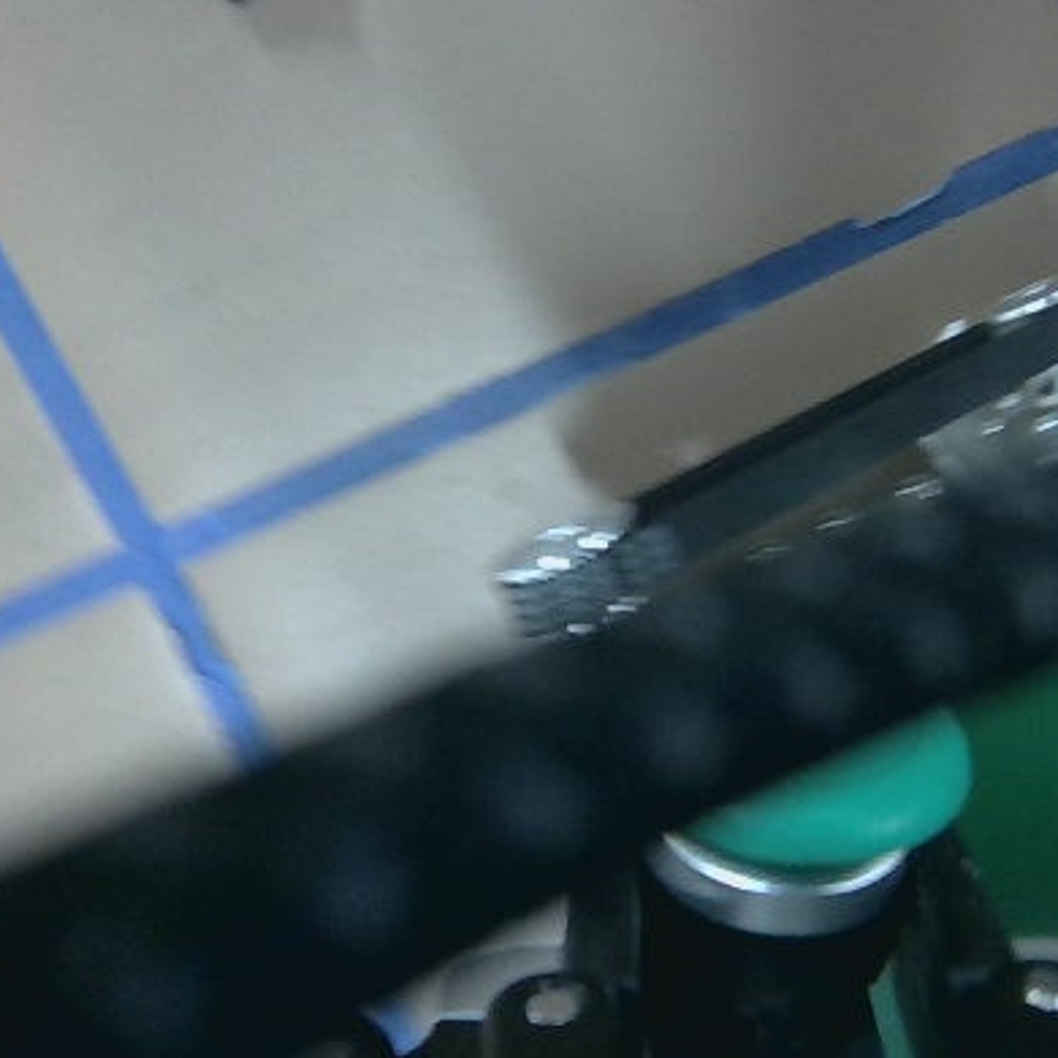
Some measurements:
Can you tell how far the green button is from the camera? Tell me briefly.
The depth is 12.7 cm.
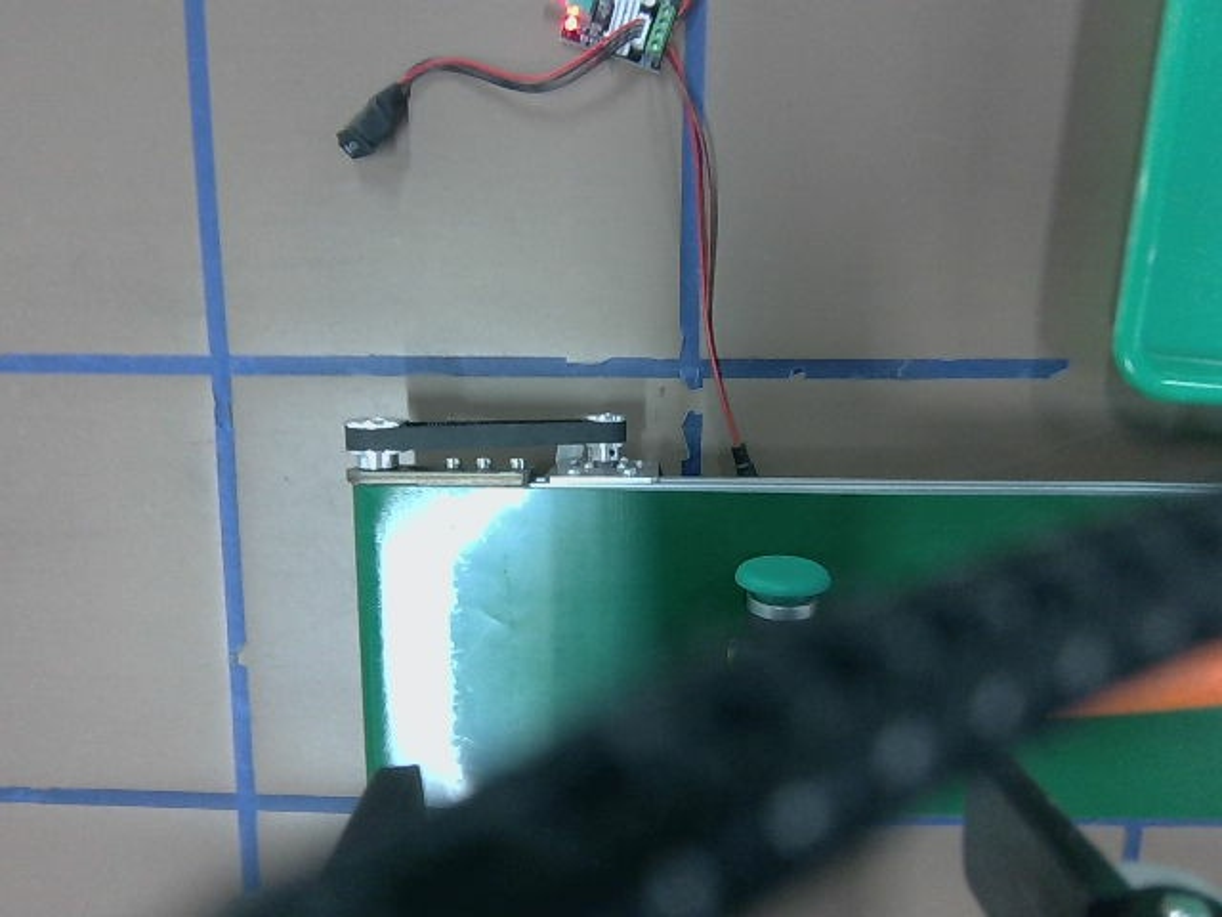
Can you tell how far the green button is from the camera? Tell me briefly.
The depth is 37.1 cm.
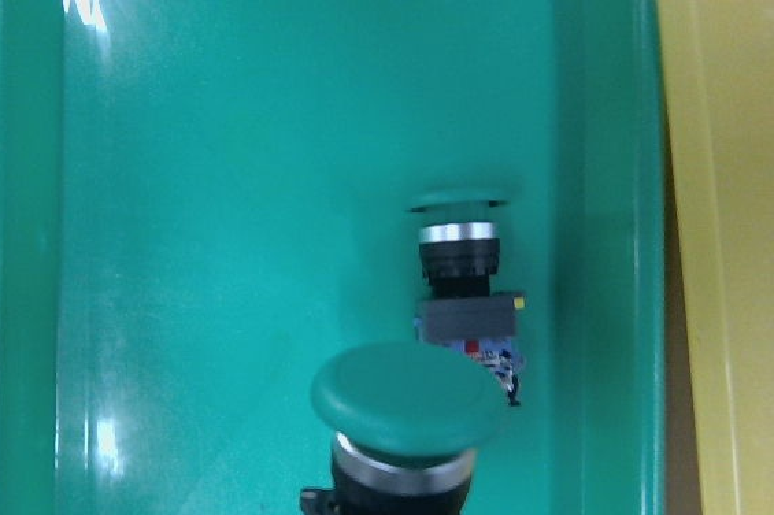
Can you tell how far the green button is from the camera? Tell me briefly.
The depth is 12.2 cm.
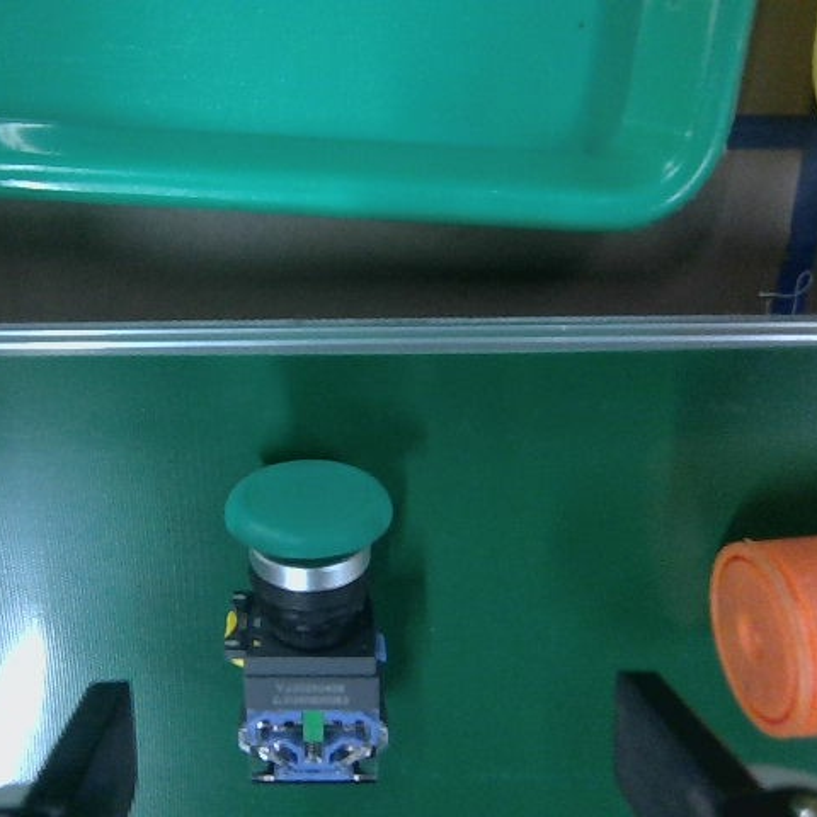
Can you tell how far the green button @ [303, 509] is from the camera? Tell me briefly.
The depth is 18.7 cm.
